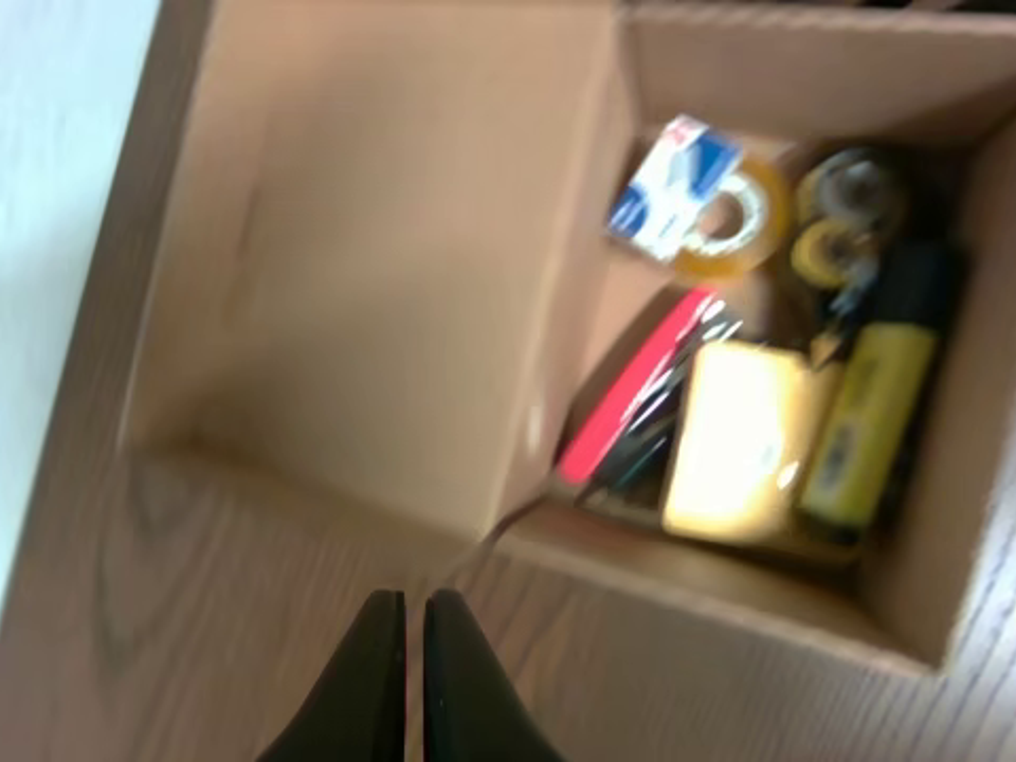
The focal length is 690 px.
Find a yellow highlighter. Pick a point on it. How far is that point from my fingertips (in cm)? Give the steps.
Where the fingertips would meet: at (402, 625), depth ≈ 9.5 cm
Yellow highlighter: at (923, 265), depth ≈ 24.8 cm
Ahead = object depth − fingertip depth = 24.8 − 9.5 = 15.3 cm
Right of the fingertips ≈ 18.8 cm
Down from the fingertips ≈ -7.6 cm
Distance = √(ahead² + right² + down²) = √(15.3² + 18.8² + (-7.6)²) = 25.4 cm
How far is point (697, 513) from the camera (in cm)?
28.4
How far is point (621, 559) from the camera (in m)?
0.241
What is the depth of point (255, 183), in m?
0.276
